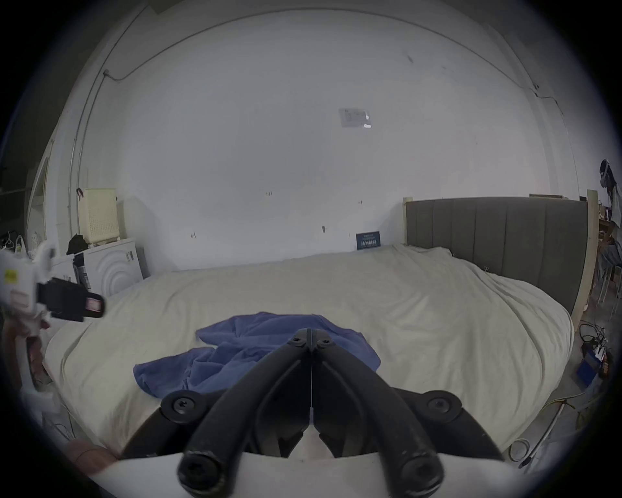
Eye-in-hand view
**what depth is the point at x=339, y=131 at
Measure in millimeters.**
roughly 1098 millimeters

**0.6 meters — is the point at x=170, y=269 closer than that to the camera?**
no

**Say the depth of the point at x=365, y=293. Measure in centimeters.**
roughly 58.5 centimeters

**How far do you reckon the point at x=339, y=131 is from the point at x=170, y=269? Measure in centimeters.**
roughly 169.1 centimeters

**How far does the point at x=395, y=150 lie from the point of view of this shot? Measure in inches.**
roughly 44.8 inches

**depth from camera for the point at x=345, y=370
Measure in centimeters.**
roughly 6.6 centimeters

